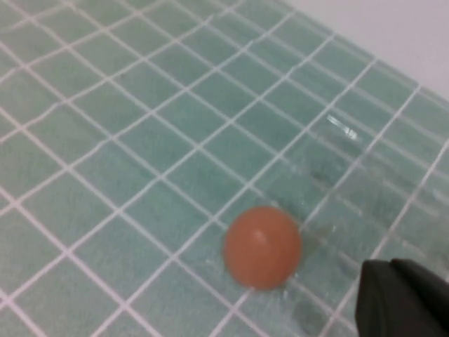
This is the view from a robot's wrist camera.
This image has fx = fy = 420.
Jaw opening for the egg located at <262, 245>?
It's about 45 millimeters across.

